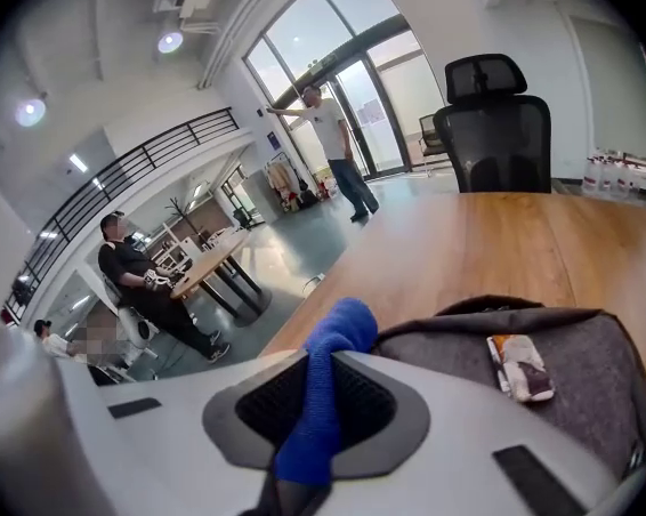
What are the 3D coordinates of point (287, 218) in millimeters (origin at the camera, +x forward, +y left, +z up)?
(4574, 969, 1074)

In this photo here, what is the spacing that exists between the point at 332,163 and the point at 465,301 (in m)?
2.24

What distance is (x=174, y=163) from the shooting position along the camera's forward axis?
298.6 cm

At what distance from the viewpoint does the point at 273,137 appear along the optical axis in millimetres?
3965

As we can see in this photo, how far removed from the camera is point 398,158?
10.249 ft

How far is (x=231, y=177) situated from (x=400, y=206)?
6.37 metres

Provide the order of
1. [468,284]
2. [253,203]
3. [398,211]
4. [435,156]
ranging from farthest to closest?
1. [253,203]
2. [435,156]
3. [398,211]
4. [468,284]

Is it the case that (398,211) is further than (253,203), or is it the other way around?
(253,203)

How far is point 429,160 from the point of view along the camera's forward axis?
9.173ft

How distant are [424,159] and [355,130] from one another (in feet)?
4.96

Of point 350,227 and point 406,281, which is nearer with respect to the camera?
point 406,281

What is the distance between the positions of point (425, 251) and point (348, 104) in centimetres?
399.1

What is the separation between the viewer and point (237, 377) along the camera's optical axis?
6.2cm

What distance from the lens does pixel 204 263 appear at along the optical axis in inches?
59.57

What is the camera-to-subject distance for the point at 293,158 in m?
4.17

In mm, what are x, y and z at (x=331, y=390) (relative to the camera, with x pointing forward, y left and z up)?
(83, -5, -75)

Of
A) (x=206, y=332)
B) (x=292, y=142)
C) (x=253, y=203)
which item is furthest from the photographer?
(x=253, y=203)

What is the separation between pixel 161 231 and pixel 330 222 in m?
5.16

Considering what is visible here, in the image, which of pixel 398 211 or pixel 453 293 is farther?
pixel 398 211

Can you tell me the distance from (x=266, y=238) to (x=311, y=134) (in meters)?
2.79

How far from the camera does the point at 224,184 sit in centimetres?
527.3

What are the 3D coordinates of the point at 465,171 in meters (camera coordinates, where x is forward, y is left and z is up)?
(0.598, -0.625, 0.382)

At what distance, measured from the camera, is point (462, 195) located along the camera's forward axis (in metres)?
0.42
